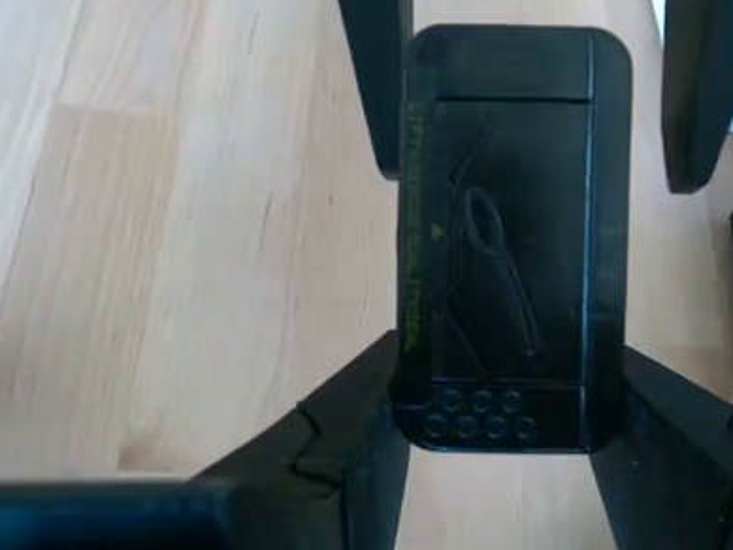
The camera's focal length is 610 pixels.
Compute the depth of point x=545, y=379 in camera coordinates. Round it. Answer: 3 inches.
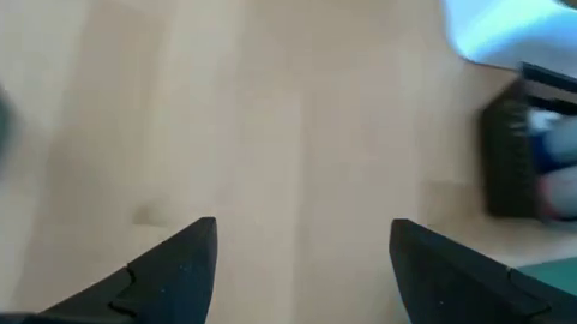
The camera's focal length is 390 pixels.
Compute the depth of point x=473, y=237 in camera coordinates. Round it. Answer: 11 inches.
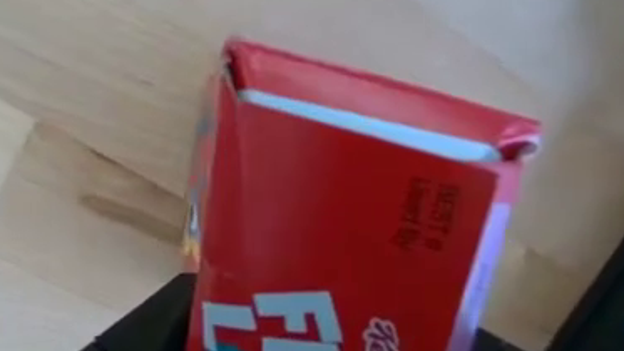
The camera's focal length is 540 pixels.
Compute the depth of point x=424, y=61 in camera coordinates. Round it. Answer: 8 inches.
